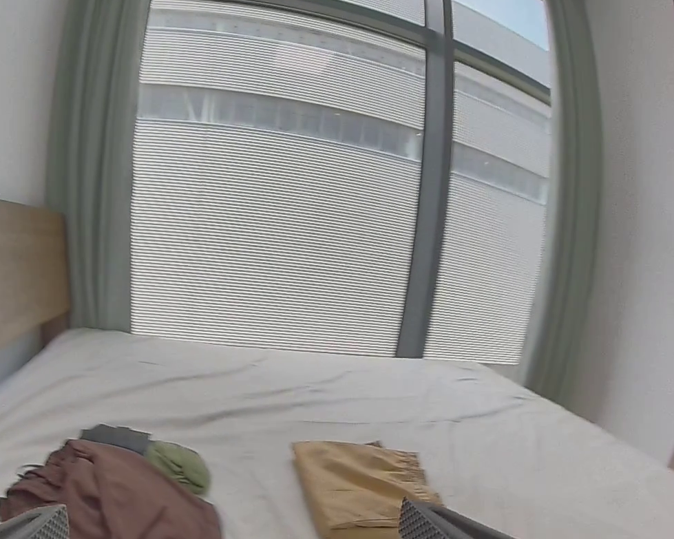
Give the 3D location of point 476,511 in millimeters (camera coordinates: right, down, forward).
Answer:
(287, 427, 579)

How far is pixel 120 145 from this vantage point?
3.840 feet

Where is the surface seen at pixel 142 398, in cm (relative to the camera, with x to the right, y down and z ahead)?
(-46.2, 31.0, 73.6)

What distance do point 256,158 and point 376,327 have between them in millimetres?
994

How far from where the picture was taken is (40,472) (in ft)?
1.07

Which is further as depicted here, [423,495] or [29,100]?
[29,100]

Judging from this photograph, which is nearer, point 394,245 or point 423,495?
point 423,495

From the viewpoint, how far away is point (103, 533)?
269 mm

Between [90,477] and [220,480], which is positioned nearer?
[90,477]

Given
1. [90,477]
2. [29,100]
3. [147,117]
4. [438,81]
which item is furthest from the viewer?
[438,81]

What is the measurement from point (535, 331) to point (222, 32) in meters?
2.19

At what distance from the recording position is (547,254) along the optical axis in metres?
1.97

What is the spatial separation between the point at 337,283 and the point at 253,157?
0.69m

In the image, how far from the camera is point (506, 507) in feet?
1.97

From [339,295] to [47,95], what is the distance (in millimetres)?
1523

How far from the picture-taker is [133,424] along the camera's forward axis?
602 millimetres

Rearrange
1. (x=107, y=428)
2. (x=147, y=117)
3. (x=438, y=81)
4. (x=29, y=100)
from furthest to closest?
1. (x=438, y=81)
2. (x=147, y=117)
3. (x=29, y=100)
4. (x=107, y=428)

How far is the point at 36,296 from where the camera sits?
0.87m

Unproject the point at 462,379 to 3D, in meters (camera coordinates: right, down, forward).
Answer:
(0.552, 0.448, 1.505)

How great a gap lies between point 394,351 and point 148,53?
1.87 meters

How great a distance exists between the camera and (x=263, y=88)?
5.120ft

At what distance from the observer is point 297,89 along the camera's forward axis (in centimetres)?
162.3

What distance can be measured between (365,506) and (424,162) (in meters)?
1.70
